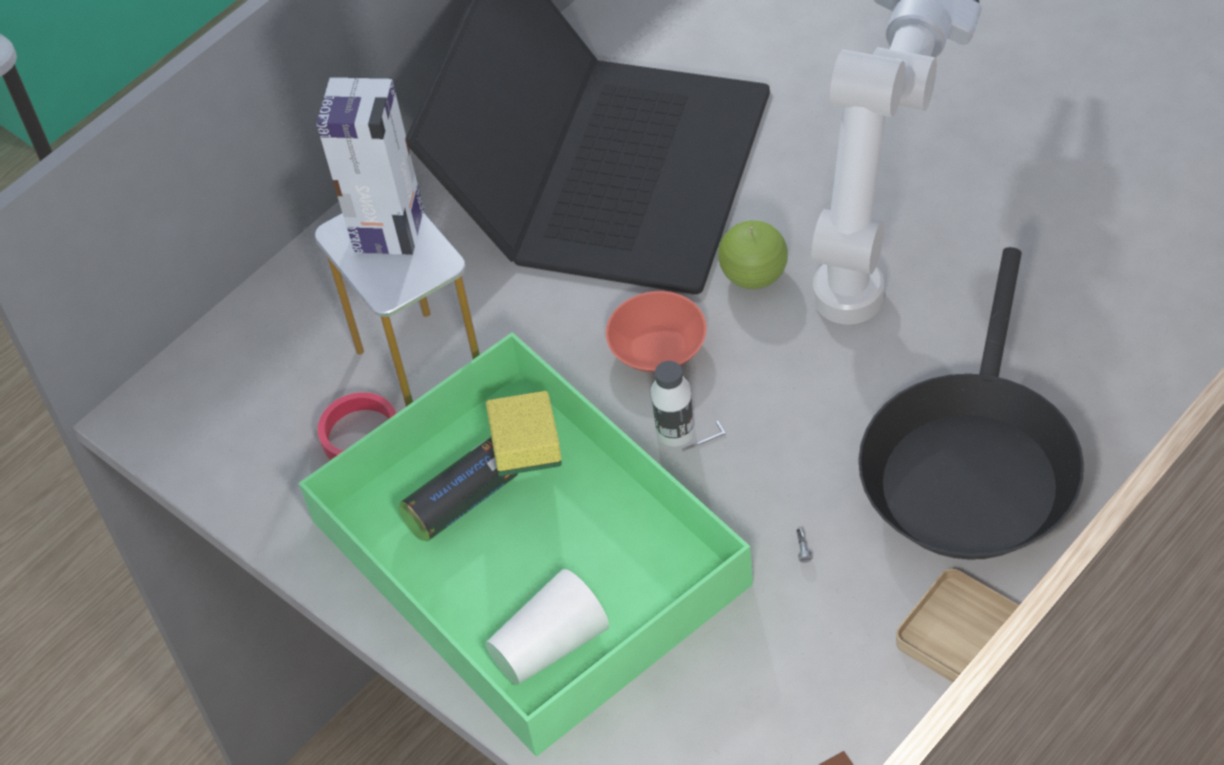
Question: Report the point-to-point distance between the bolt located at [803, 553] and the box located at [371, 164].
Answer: About 0.61 m apart.

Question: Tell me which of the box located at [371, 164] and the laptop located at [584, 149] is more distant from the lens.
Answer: The laptop, by depth.

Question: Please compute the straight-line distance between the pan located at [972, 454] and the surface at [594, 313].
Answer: About 0.48 m apart.

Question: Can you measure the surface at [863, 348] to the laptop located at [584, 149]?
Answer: Roughly 0.46 m in a straight line.

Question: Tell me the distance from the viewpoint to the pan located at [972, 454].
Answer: It's roughly 2.37 m from the lens.

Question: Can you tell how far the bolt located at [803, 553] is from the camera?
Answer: About 2.30 m.

